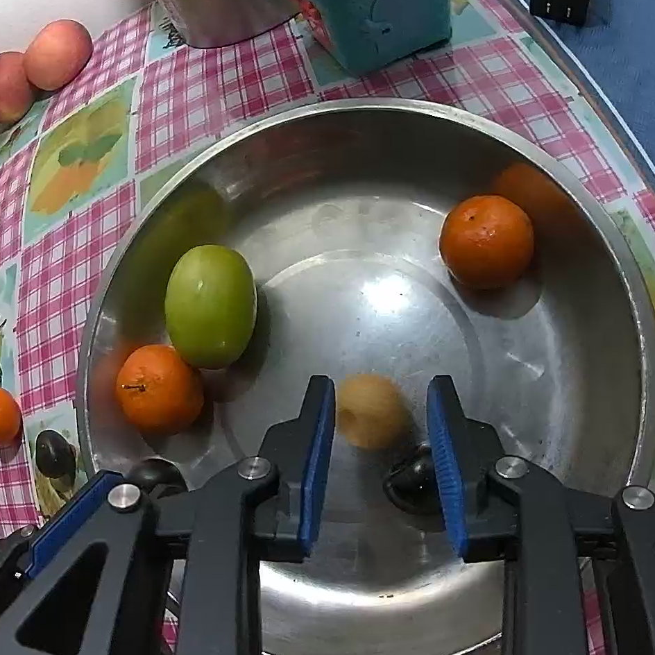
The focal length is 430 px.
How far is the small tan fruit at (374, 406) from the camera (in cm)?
17.1
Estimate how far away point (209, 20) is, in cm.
24.1
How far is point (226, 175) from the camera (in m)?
0.18
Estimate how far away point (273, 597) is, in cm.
13.5
